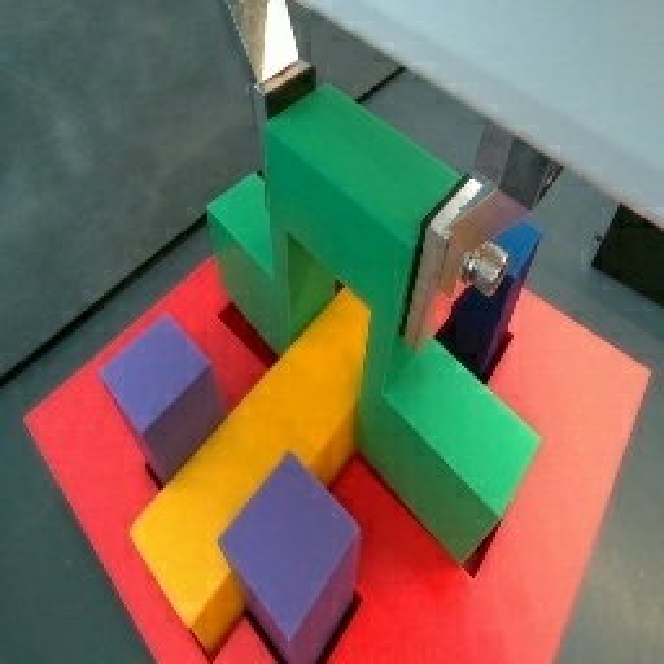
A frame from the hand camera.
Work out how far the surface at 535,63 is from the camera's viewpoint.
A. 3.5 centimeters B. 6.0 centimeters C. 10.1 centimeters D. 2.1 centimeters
B. 6.0 centimeters
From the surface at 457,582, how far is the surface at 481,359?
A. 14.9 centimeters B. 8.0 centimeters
B. 8.0 centimeters
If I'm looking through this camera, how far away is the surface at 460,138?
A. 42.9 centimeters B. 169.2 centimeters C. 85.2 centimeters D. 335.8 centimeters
A. 42.9 centimeters
